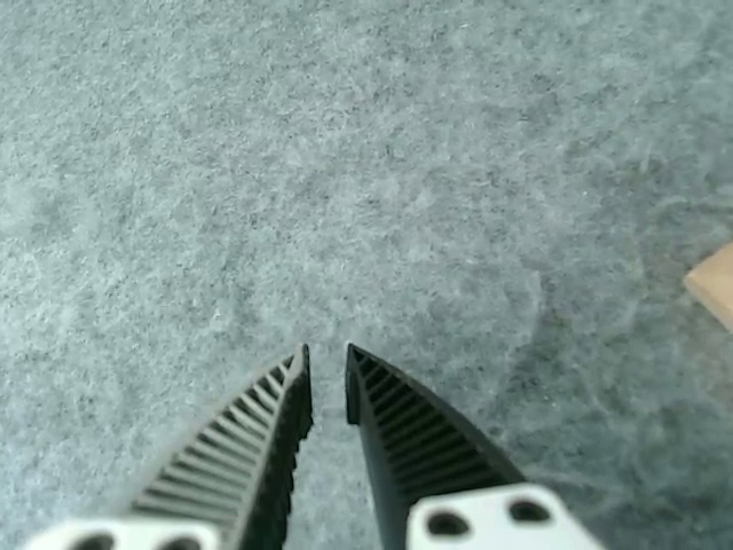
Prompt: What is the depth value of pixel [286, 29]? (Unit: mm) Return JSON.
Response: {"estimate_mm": 209}

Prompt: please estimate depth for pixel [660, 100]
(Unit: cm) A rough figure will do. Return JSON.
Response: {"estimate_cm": 16}

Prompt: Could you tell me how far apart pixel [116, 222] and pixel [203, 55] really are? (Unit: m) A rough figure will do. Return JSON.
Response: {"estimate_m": 0.08}

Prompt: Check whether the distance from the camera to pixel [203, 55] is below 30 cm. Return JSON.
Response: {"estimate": true}

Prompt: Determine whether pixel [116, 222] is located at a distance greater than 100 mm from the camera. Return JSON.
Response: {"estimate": true}

